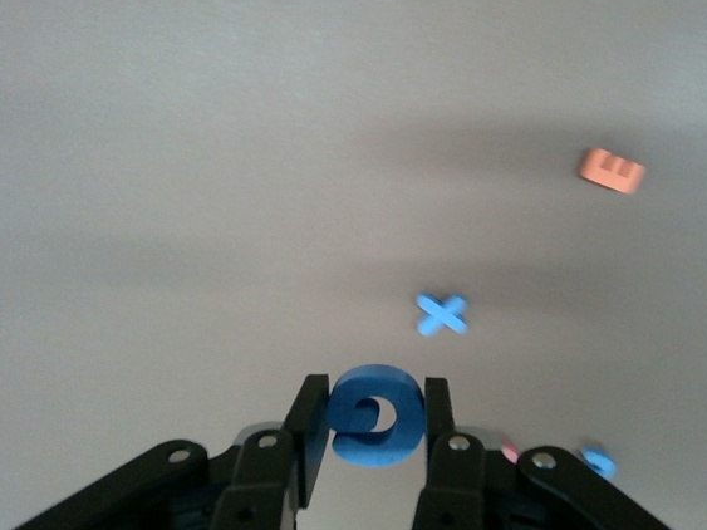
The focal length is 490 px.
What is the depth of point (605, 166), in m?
0.311
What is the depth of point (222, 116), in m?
0.311
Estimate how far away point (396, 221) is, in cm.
32.8
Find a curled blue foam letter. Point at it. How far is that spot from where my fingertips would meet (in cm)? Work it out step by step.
Where the fingertips would meet: pixel (375, 418), depth ≈ 16.4 cm
Curled blue foam letter: pixel (353, 411), depth ≈ 15.3 cm
Forward = object depth - fingertip depth = 15.3 - 16.4 = -1.1 cm
Right of the fingertips ≈ -0.6 cm
Down from the fingertips ≈ -0.7 cm
Total distance = sqrt(forward^2 + right^2 + down^2) = sqrt((-1.1)^2 + (-0.6)^2 + (-0.7)^2) = 1.4 cm
